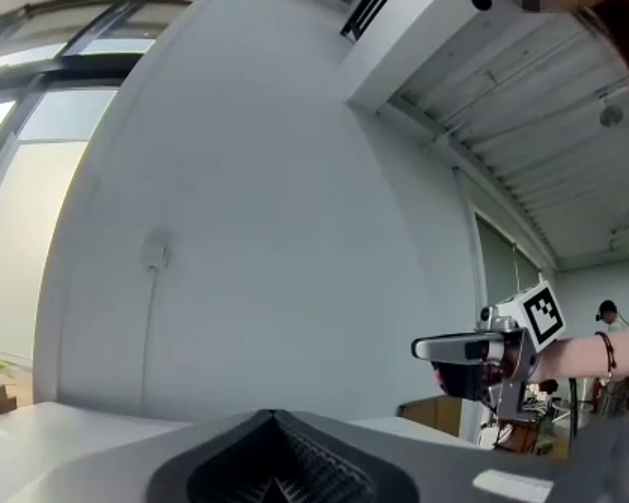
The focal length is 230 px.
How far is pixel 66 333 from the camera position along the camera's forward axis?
0.415 metres

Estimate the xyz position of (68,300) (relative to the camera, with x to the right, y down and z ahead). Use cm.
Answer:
(-76.4, 11.5, 44.8)

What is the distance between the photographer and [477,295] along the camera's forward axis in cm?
147.5

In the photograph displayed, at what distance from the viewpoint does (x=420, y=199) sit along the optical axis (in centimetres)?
139.7

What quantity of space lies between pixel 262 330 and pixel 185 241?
408mm

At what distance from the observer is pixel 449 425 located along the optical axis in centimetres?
102.4

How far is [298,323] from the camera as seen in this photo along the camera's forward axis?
795 mm

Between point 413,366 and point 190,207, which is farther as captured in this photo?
point 413,366

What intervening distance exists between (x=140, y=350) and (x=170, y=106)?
3.323 feet

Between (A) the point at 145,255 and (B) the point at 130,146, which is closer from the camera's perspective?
(A) the point at 145,255

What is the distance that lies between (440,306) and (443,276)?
0.189 meters

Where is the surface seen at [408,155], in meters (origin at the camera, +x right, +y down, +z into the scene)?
(0.628, -0.641, 1.492)

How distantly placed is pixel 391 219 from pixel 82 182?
1370mm

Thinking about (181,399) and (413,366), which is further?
(413,366)

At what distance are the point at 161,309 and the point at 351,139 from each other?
123.6 cm

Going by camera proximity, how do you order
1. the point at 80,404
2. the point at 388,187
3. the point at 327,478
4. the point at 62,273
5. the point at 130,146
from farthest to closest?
the point at 388,187, the point at 130,146, the point at 62,273, the point at 80,404, the point at 327,478

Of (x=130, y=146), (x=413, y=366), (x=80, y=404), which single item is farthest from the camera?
(x=413, y=366)

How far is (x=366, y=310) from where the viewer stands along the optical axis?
0.956 meters

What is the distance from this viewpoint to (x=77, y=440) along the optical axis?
0.201 m

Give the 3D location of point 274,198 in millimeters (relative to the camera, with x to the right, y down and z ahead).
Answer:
(-154, -217, 905)

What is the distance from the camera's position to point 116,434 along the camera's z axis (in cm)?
28.4

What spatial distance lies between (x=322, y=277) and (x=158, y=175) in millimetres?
739

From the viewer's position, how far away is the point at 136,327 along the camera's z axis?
53.7 centimetres
